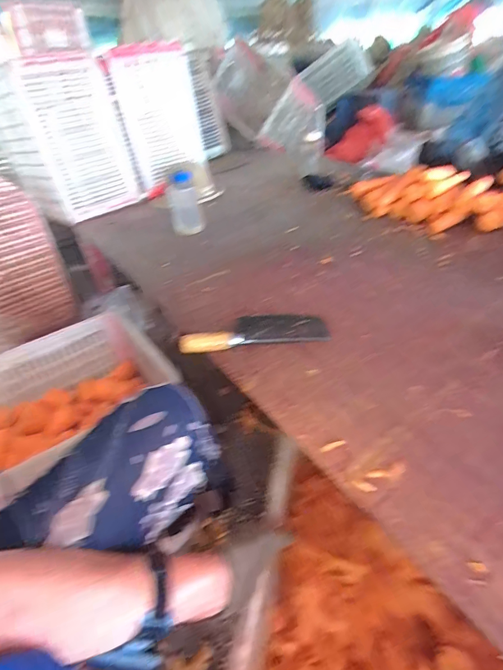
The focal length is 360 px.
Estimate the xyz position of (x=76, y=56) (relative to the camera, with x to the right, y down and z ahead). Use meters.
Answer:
(-0.550, -0.876, 1.145)

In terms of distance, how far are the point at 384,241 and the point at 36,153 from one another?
46.23 inches

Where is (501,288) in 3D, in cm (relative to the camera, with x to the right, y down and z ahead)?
(51.0, -9.6, 74.4)

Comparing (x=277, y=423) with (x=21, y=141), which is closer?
(x=277, y=423)

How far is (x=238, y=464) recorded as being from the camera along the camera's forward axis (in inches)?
35.25

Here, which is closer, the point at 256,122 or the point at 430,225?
the point at 430,225

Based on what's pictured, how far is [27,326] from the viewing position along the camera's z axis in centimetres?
121.8

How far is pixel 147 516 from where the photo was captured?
0.40 m

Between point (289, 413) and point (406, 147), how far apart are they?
6.722 feet

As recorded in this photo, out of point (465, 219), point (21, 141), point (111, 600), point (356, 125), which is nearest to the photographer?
point (111, 600)

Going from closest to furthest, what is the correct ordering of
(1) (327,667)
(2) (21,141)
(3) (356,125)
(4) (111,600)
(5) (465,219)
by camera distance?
1. (4) (111,600)
2. (1) (327,667)
3. (5) (465,219)
4. (2) (21,141)
5. (3) (356,125)

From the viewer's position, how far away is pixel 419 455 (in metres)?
0.46

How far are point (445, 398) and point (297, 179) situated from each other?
1177 mm

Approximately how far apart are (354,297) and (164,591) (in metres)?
0.59

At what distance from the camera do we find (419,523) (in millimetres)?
398

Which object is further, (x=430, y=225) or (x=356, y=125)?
(x=356, y=125)

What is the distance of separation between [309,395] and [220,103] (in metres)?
1.47

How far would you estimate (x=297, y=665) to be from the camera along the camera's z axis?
466 mm

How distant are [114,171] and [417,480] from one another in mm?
1457

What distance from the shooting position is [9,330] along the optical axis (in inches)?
46.70

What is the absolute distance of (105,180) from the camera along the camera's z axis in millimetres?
1394

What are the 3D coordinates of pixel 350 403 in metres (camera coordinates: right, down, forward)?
(0.147, 0.102, 0.539)

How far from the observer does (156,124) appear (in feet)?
5.01
